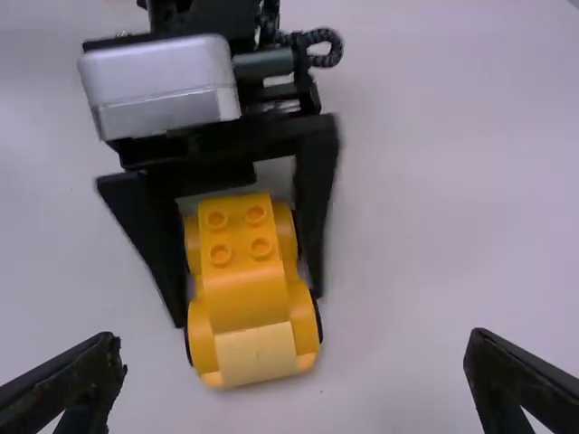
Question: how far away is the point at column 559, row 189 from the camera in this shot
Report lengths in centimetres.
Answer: 23.5 centimetres

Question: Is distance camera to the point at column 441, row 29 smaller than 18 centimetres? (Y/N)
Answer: N

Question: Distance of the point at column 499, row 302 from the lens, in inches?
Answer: 7.5 inches

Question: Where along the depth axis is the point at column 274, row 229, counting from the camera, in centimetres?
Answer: 15.2 centimetres

